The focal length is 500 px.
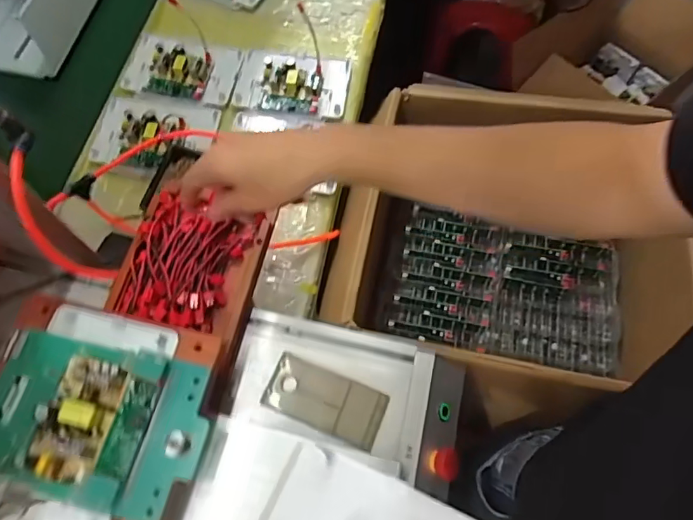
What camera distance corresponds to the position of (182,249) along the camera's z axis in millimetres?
543

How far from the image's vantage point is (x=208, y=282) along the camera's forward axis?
0.529 meters

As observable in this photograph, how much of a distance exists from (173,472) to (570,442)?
1.277 feet

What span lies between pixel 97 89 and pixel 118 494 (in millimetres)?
797

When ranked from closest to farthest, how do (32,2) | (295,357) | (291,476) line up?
(291,476) < (295,357) < (32,2)

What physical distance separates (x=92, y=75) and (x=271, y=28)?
350mm

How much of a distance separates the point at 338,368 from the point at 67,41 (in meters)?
0.771

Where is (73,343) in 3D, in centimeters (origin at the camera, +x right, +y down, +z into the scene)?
(-25.5, 7.8, 46.3)

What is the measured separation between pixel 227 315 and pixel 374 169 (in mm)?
241

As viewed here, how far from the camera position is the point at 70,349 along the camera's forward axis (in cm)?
46.0

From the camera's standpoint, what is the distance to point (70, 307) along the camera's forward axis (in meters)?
0.480

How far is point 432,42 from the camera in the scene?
60.31 inches

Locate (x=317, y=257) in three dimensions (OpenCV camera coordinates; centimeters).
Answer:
(-4.3, -0.3, 73.6)

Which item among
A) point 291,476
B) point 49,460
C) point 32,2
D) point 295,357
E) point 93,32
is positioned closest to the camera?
point 291,476

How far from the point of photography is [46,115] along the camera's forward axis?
868 millimetres

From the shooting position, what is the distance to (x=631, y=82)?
160.1cm

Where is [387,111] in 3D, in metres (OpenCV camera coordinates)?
(0.066, -0.240, 0.813)

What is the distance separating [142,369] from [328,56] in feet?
2.136

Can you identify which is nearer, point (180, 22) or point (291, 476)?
point (291, 476)

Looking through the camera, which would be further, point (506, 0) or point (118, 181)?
point (506, 0)

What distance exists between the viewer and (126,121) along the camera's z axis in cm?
79.0

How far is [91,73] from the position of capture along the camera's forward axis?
934 millimetres

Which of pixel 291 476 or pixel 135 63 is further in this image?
pixel 135 63
